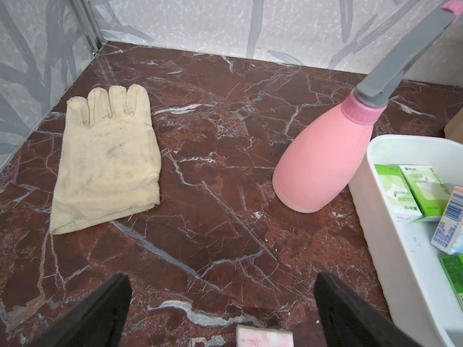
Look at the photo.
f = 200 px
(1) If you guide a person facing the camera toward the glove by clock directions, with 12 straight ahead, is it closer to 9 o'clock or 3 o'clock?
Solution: 3 o'clock
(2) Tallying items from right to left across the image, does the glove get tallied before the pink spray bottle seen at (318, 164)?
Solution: no
